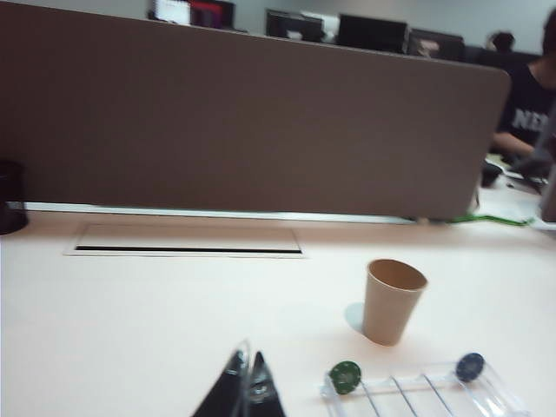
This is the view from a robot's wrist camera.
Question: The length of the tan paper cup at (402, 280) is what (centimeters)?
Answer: Around 10.8 cm

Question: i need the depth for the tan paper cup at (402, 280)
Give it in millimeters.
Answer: Around 530 mm

